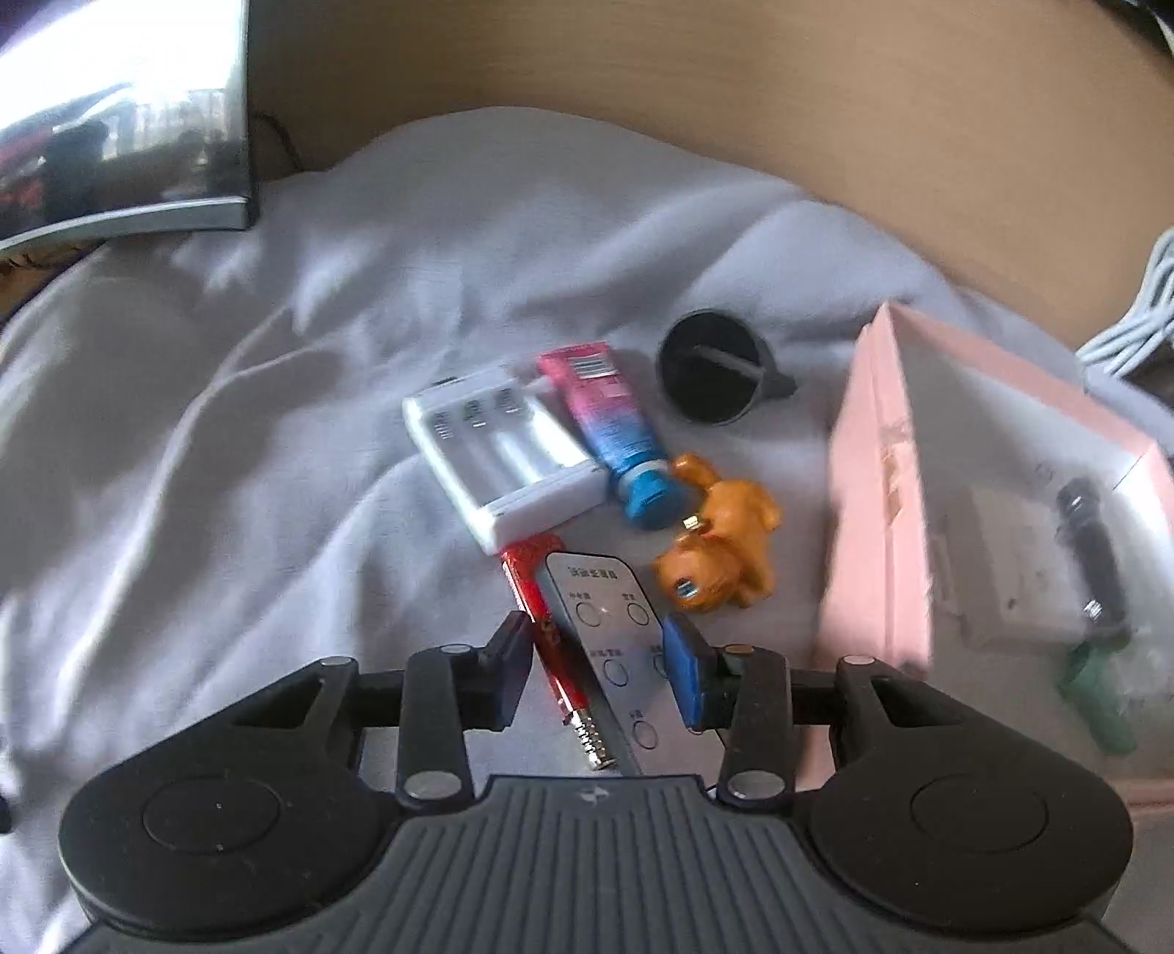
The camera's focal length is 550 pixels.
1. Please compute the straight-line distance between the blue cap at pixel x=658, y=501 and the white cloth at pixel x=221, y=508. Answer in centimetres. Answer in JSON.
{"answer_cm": 17.4}
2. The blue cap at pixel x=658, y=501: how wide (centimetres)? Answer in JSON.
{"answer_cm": 2.1}
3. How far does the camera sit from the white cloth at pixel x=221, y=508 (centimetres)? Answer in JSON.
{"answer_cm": 18.6}
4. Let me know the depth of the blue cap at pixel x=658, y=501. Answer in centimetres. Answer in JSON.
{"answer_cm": 18.7}
